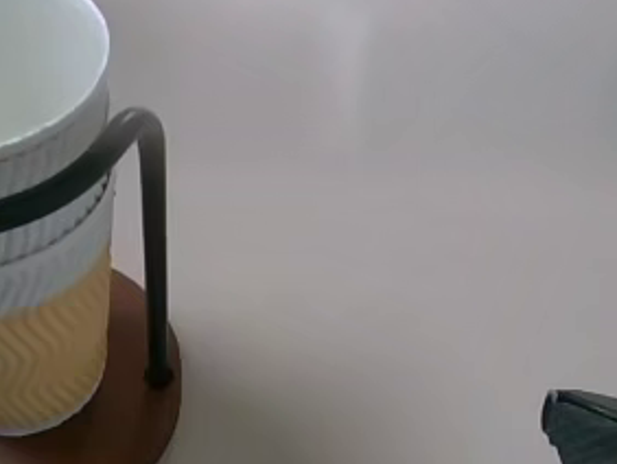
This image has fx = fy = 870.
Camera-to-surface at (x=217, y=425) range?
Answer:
Around 27.0 cm.
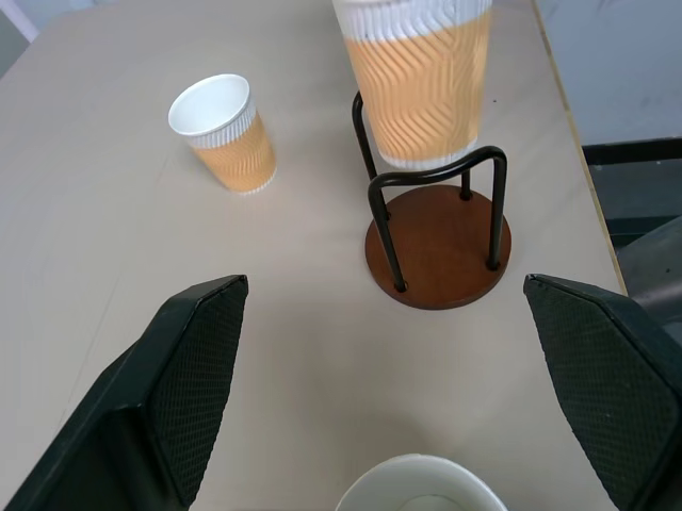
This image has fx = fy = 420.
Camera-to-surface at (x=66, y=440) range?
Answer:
Around 5.5 cm.
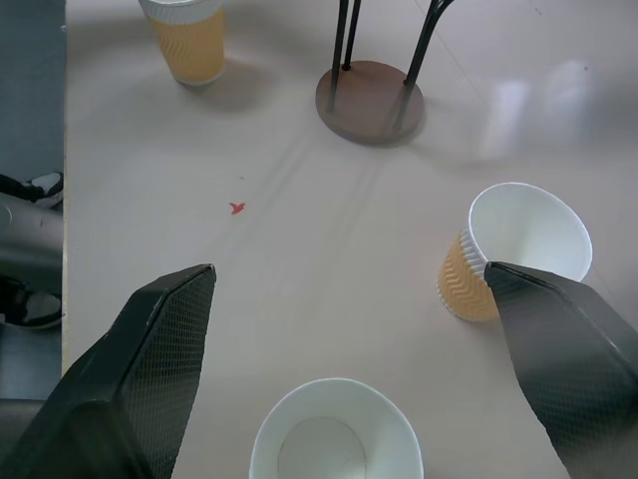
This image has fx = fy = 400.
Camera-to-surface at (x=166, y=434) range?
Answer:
Around 7.1 cm.
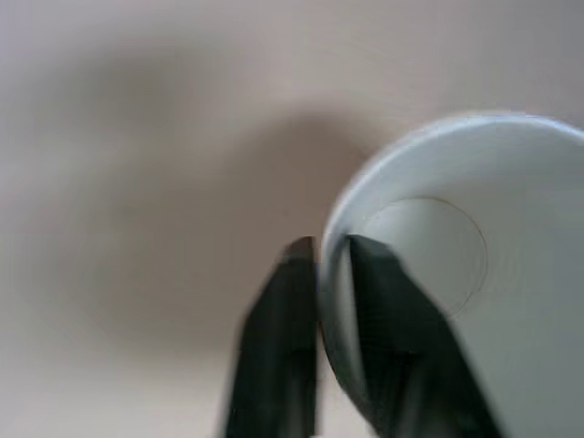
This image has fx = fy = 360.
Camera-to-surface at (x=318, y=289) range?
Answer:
Around 7.9 cm.
